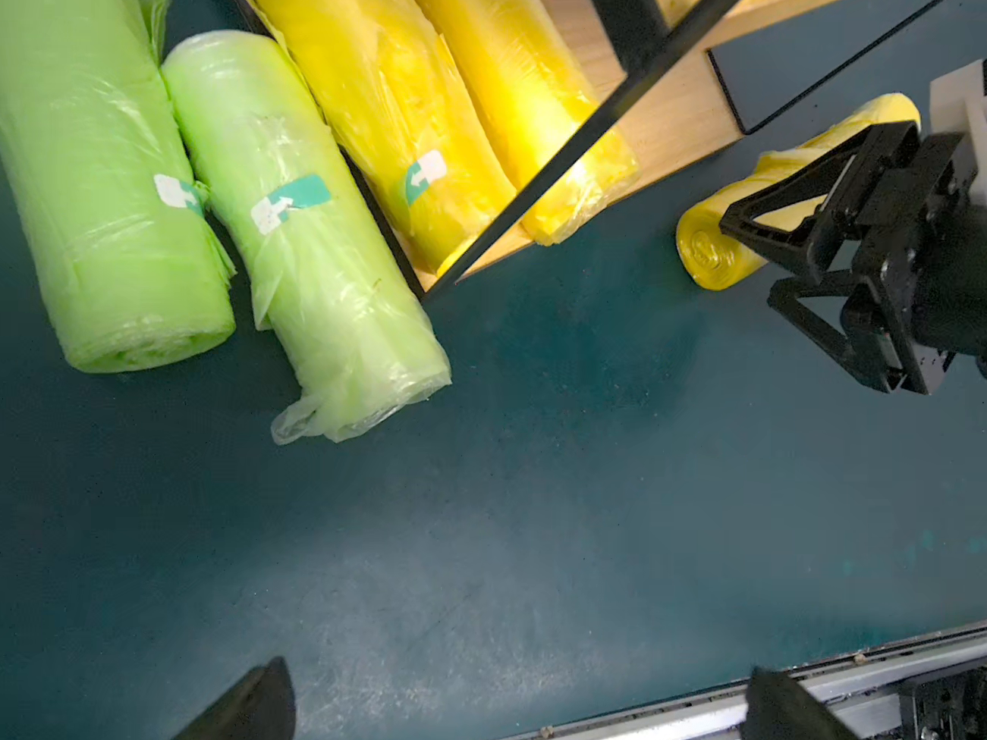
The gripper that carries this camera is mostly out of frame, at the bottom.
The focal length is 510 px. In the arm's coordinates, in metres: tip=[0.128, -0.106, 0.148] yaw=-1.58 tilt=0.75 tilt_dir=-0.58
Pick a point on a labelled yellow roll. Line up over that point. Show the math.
Labelled yellow roll: pixel (353, 30)
Spot straight below the gripper: (371, 581)
Offset right in the image ≈ -0.025 m
Offset up in the image ≈ 0.191 m
Image right, in the arm's axes = (cos(yaw), sin(yaw)) = (cos(-1.58), sin(-1.58)) = (-0.009, -1.000)
Image up, in the arm's axes = (-sin(yaw), cos(yaw)) = (1.000, -0.009)
Move = offset right × image right + offset up × image up = -0.025 × (-0.009, -1.000) + 0.191 × (1.000, -0.009) = (0.191, 0.023) m
Goal = tip + move = (0.128, -0.106) + (0.191, 0.023) = (0.319, -0.083) m
Length of the move = √(0.191² + 0.023²) = 0.192 m
Lined up before the move (within 0.02 m)? 0.192 ≥ 0.02, so no
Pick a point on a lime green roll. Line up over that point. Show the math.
Lime green roll: pixel (130, 261)
Spot straight below the gripper: (371, 581)
Offset right in the image ≈ -0.085 m
Offset up in the image ≈ 0.101 m
Image right, in the arm's axes = (cos(yaw), sin(yaw)) = (cos(-1.58), sin(-1.58)) = (-0.009, -1.000)
Image up, in the arm's axes = (-sin(yaw), cos(yaw)) = (1.000, -0.009)
Move = offset right × image right + offset up × image up = -0.085 × (-0.009, -1.000) + 0.101 × (1.000, -0.009) = (0.102, 0.084) m
Goal = tip + move = (0.128, -0.106) + (0.102, 0.084) = (0.230, -0.022) m
Length of the move = √(0.102² + 0.084²) = 0.132 m
Lined up before the move (within 0.02 m)? 0.132 ≥ 0.02, so no
